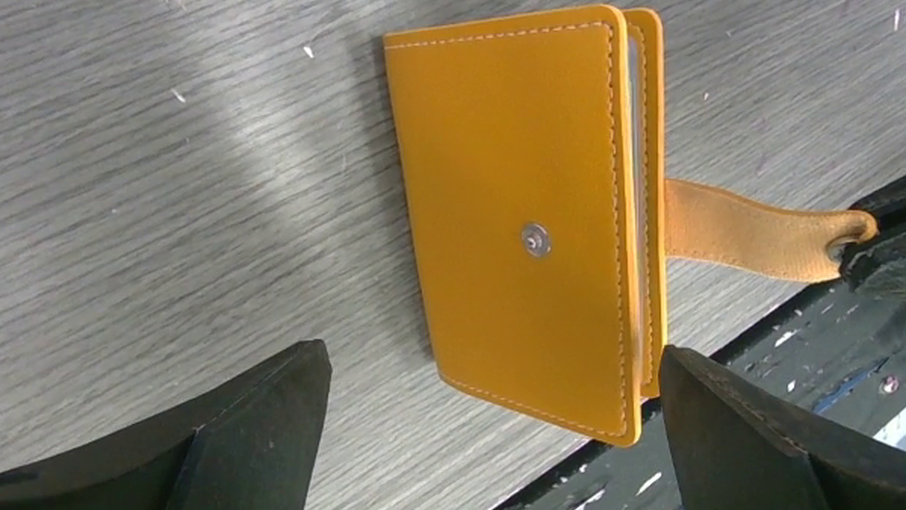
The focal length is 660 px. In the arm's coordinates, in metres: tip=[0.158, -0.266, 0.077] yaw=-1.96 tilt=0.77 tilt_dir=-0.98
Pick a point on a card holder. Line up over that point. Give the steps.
Card holder: at (549, 214)
Where the gripper would land: (393, 289)
Offset right in the picture ≈ 0.018 m
Offset up in the picture ≈ 0.031 m
Picture right, in the arm's axes = (cos(yaw), sin(yaw)) = (cos(-1.96), sin(-1.96)) = (-0.379, -0.925)
Picture up, in the arm's axes = (-sin(yaw), cos(yaw)) = (0.925, -0.379)
Move = offset right × picture right + offset up × picture up = 0.018 × (-0.379, -0.925) + 0.031 × (0.925, -0.379) = (0.022, -0.028) m
Target = tip + move = (0.158, -0.266) + (0.022, -0.028) = (0.180, -0.294) m
Length of the move = √(0.022² + (-0.028)²) = 0.036 m
Lined up before moving (within 0.02 m)? 0.036 ≥ 0.02, so no
